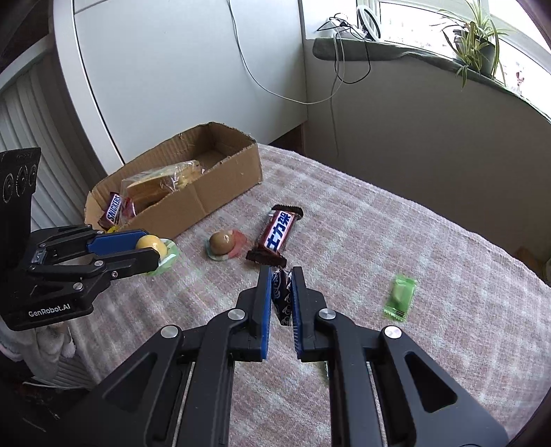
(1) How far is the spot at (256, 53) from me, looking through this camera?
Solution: The spot at (256, 53) sits about 429mm away.
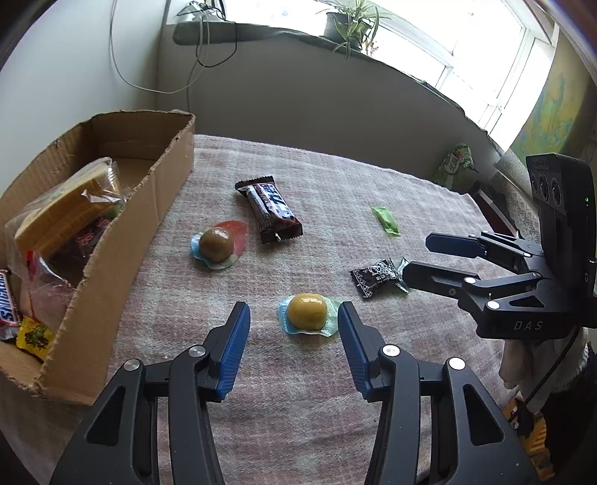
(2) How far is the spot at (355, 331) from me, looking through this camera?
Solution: The spot at (355, 331) sits about 89mm away.
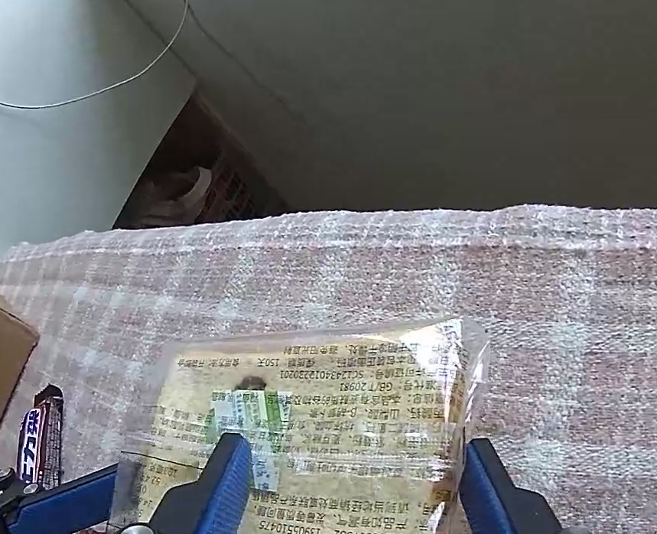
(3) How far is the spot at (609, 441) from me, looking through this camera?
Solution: The spot at (609, 441) sits about 110mm away.
